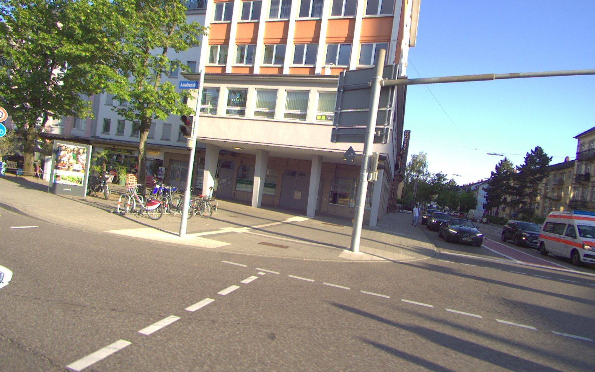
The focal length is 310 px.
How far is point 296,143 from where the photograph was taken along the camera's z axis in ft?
60.0

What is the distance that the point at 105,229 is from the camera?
793cm

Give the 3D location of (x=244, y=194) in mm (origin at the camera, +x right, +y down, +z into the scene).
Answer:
(-4745, 11, 26871)

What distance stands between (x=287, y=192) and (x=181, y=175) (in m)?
11.2

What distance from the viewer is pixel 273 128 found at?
18.8 metres

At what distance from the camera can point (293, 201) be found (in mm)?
25313

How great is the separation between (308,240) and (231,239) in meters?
3.03

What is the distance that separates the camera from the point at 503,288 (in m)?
7.26

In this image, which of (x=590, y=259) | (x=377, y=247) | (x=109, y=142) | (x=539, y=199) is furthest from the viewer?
(x=539, y=199)

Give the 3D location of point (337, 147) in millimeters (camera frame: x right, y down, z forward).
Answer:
(2222, -2567, 17545)

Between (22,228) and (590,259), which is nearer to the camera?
(22,228)

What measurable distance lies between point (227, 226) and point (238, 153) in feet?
51.3

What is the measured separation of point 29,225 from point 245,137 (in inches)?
515

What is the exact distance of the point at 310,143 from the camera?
18.1m

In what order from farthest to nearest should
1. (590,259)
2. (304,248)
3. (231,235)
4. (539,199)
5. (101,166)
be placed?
(539,199) > (101,166) > (590,259) > (231,235) > (304,248)

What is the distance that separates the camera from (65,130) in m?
33.8

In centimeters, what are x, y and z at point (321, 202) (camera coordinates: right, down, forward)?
(185, 63, 2456)

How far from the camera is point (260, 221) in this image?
50.8 feet

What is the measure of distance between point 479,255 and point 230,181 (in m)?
20.1

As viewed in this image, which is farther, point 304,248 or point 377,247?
point 377,247

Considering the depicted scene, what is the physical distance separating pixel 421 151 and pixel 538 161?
22.7m

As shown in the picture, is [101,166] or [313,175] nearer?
[313,175]

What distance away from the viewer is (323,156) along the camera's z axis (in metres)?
20.7
